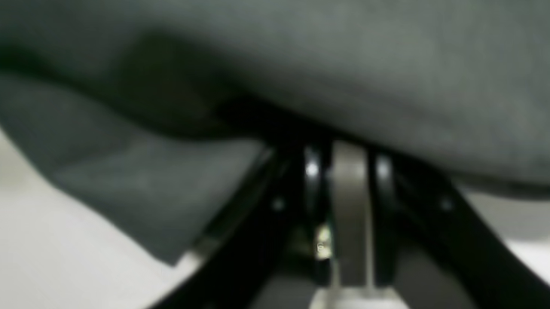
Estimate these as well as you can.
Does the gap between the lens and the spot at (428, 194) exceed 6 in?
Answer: no
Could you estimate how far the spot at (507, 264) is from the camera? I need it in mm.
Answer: about 59 mm
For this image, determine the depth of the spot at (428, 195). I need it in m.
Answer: about 0.078 m
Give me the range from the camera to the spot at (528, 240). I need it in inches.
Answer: about 5.5 in
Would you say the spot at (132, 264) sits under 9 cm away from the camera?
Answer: no
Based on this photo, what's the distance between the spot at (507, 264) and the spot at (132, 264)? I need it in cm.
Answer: about 17.2 cm
